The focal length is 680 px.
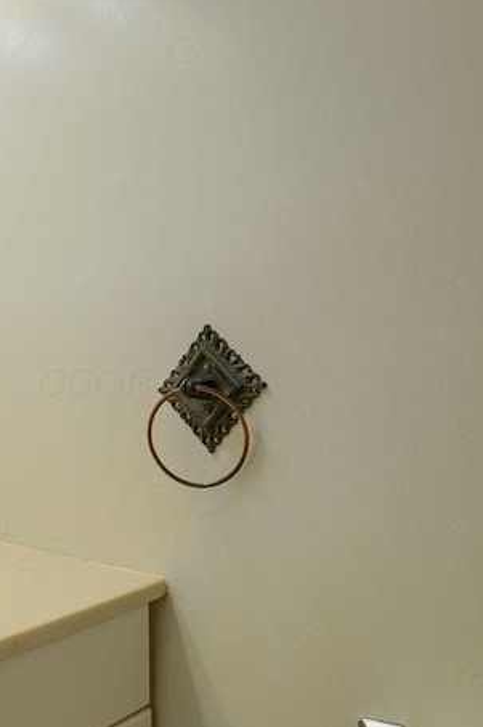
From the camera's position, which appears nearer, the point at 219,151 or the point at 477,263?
the point at 477,263

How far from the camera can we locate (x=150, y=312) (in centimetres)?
99

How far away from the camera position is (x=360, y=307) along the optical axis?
0.84 m

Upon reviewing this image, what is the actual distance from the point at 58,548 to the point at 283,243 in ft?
1.95

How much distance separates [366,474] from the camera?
83 cm

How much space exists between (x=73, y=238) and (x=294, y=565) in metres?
0.59

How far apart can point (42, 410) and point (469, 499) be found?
2.14ft

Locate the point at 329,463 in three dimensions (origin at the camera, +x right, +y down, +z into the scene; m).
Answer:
(0.10, 0.12, 0.86)

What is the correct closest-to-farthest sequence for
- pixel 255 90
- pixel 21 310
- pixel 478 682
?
pixel 478 682 < pixel 255 90 < pixel 21 310

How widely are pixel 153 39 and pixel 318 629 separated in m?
0.84

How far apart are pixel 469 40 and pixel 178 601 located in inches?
30.7

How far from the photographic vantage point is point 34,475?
1.10m

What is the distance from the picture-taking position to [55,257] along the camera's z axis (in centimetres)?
108

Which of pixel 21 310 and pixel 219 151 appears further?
pixel 21 310

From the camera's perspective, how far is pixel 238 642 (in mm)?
917

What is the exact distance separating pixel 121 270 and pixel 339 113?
37 centimetres

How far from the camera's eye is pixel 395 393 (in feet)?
2.69

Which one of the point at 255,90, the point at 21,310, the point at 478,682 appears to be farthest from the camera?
the point at 21,310

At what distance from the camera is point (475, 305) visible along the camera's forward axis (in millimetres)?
780

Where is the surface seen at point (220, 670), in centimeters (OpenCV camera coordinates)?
(-3, 42, 93)

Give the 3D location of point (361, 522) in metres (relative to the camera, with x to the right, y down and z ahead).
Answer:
(0.14, 0.19, 0.84)

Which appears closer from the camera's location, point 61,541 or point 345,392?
point 345,392

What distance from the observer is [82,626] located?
84cm
